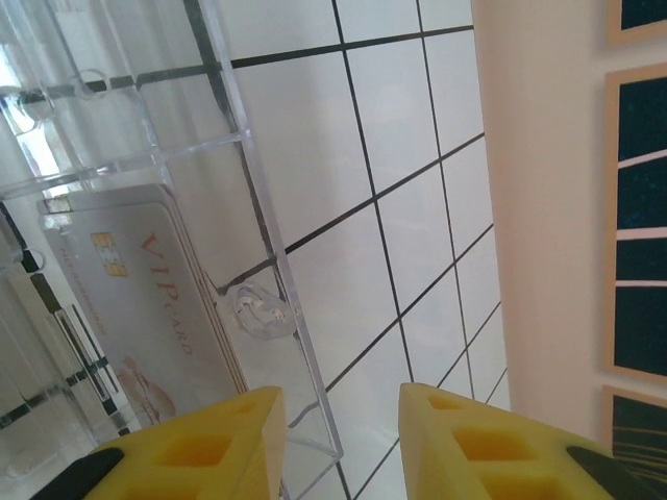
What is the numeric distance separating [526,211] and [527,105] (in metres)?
0.112

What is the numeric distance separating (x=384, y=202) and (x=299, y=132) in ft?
0.301

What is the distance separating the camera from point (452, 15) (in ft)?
1.154

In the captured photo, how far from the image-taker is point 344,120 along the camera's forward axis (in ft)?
0.854

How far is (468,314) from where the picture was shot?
42.3 centimetres

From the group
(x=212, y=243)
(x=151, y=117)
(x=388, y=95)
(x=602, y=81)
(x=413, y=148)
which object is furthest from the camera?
(x=602, y=81)

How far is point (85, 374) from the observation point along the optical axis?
161mm

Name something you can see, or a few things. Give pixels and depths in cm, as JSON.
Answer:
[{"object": "silver card", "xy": [137, 302], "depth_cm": 9.7}]

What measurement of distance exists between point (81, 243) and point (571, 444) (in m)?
0.106

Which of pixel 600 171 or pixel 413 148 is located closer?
pixel 413 148

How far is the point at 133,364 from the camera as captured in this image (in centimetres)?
11.2

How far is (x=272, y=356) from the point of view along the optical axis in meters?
0.232

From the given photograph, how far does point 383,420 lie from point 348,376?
0.213 ft

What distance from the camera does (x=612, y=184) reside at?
391 mm

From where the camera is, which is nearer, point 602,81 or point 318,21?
point 318,21

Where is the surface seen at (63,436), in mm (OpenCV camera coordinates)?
(-104, 70, 157)

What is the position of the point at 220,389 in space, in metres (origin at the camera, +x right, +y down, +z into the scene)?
(-0.027, 0.032, 0.098)

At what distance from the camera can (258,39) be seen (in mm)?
208
